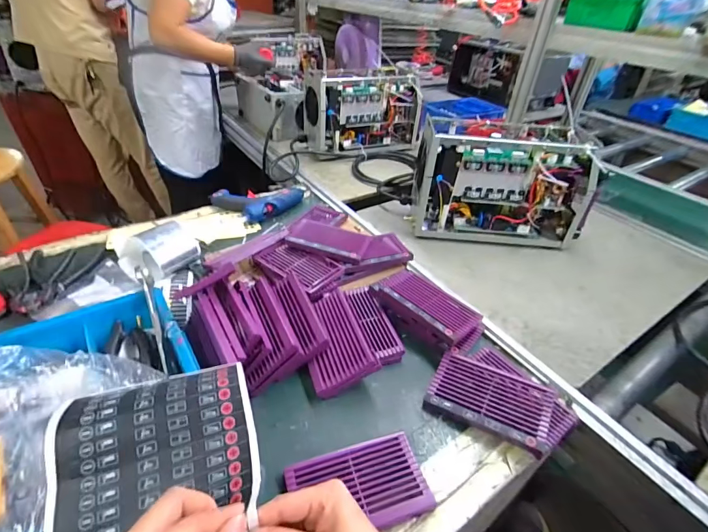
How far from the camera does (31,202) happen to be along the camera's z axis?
130.6 centimetres

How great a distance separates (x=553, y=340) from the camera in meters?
0.644

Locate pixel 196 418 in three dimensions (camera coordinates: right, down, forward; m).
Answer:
(-0.150, 0.146, 0.354)

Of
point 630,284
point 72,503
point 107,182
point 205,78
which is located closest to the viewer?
point 72,503

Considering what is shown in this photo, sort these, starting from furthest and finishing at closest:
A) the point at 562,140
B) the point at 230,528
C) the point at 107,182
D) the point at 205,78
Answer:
the point at 107,182
the point at 205,78
the point at 562,140
the point at 230,528

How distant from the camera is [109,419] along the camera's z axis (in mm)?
342

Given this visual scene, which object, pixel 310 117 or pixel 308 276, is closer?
pixel 308 276

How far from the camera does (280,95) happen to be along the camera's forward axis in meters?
1.288

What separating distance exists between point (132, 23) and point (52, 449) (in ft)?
4.290

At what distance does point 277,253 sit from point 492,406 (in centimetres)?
43.8

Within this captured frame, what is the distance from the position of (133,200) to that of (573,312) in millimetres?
2135

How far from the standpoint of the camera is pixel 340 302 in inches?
22.68

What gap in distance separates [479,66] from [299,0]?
40.34 inches

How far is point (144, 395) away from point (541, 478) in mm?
1111

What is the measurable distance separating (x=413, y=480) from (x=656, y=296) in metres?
0.913

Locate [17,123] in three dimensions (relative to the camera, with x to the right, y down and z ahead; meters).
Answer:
(-1.564, -0.663, 1.725)

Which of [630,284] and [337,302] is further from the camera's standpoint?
[630,284]

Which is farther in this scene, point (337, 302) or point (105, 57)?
point (105, 57)

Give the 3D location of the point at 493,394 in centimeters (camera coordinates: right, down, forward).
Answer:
(18.9, 17.4, 50.3)

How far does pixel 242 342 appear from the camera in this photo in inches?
19.14

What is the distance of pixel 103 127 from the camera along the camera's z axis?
5.479 feet

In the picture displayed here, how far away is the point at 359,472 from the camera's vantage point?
42.3 centimetres

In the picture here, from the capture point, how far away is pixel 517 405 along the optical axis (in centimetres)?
48.8
